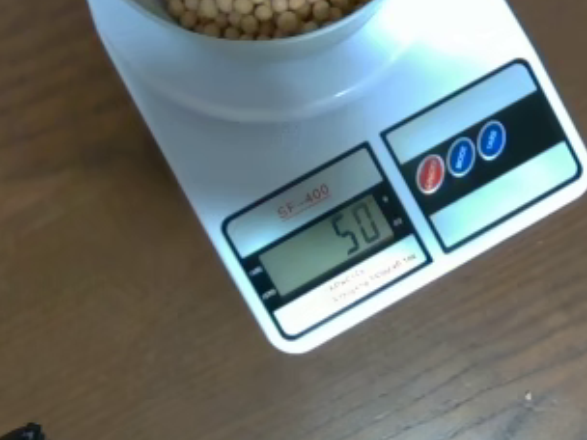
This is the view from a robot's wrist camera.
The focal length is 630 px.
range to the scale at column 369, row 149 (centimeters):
25
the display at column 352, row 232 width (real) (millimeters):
18
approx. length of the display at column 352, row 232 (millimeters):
50
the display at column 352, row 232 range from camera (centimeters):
25
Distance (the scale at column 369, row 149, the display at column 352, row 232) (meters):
0.03
